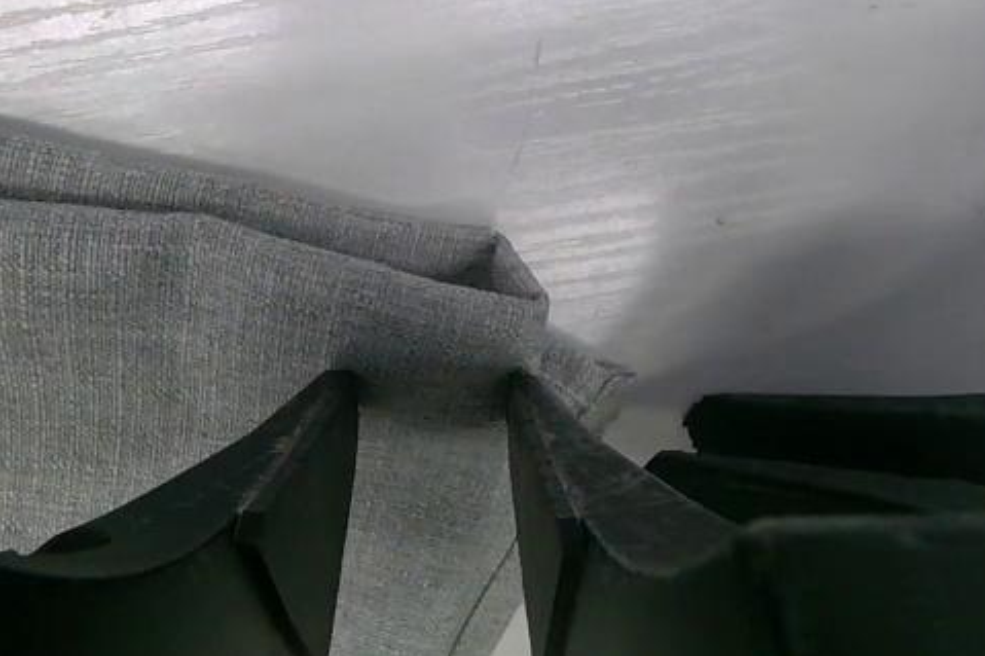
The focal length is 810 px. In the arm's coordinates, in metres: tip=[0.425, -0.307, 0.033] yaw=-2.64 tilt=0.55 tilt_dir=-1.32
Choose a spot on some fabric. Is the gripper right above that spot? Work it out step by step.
Fabric: pixel (42, 328)
Spot straight below the gripper: (427, 375)
Offset right in the image ~ -0.070 m
Offset up in the image ~ 0.012 m
Image right, in the arm's axes = (cos(yaw), sin(yaw)) = (cos(-2.64), sin(-2.64)) = (-0.877, -0.481)
Image up, in the arm's axes = (-sin(yaw), cos(yaw)) = (0.481, -0.877)
Move = offset right * image right + offset up * image up = -0.070 * (-0.877, -0.481) + 0.012 * (0.481, -0.877) = (0.067, 0.023) m
New position = tip + move = (0.425, -0.307) + (0.067, 0.023) = (0.492, -0.284) m
Length of the move = sqrt(0.067**2 + 0.023**2) = 0.071 m
Lined up (within 0.02 m)? 0.071 >= 0.02, so no
